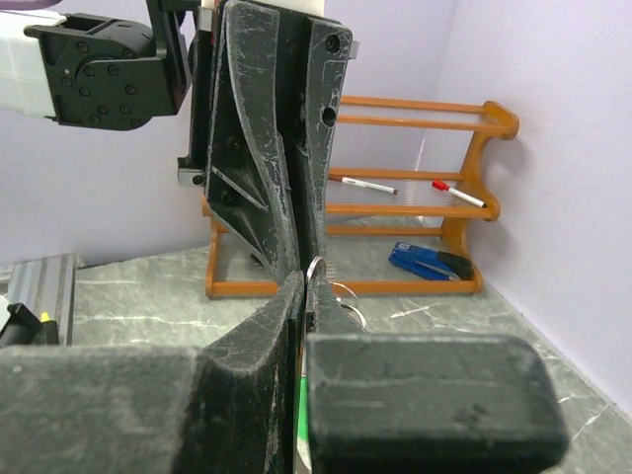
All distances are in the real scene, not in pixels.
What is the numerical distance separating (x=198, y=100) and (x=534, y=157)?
609 mm

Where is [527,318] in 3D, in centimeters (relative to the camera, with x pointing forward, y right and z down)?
(69.7, 36.9, 15.2)

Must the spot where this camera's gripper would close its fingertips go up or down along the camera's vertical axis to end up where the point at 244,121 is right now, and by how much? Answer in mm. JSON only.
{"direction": "up", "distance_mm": 65}

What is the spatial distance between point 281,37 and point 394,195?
1.752 ft

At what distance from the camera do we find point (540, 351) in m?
0.640

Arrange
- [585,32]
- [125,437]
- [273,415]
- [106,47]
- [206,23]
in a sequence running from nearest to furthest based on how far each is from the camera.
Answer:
1. [125,437]
2. [273,415]
3. [206,23]
4. [106,47]
5. [585,32]

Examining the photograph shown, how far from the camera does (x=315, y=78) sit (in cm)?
17.9

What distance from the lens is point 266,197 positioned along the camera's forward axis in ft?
0.576

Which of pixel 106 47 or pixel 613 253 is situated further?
pixel 613 253

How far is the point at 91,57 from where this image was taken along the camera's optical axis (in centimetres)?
22.6

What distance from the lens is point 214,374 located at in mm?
34

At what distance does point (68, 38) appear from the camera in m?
0.217

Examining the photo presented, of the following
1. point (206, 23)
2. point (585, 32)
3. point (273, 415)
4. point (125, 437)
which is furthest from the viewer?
point (585, 32)

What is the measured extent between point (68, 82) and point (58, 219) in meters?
0.524

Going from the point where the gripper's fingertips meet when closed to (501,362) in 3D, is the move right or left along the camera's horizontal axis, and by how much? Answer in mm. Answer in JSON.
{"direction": "right", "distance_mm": 18}

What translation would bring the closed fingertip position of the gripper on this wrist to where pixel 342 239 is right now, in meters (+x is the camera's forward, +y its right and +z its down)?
(0.674, 0.043, -0.006)

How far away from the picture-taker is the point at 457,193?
0.700m

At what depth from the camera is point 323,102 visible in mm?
183

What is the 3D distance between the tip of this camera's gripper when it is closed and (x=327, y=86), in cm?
9.3

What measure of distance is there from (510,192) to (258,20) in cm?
64.8

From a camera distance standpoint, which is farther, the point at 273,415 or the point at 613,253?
the point at 613,253

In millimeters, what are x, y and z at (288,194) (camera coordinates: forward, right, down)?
(169, -15, -17)

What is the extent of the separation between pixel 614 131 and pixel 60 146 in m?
0.804

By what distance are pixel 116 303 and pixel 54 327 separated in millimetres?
91

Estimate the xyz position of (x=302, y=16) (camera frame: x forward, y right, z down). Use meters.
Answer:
(0.177, -0.010, -0.100)

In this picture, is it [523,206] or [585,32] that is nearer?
[585,32]

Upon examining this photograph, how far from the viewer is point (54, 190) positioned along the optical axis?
62.7 cm
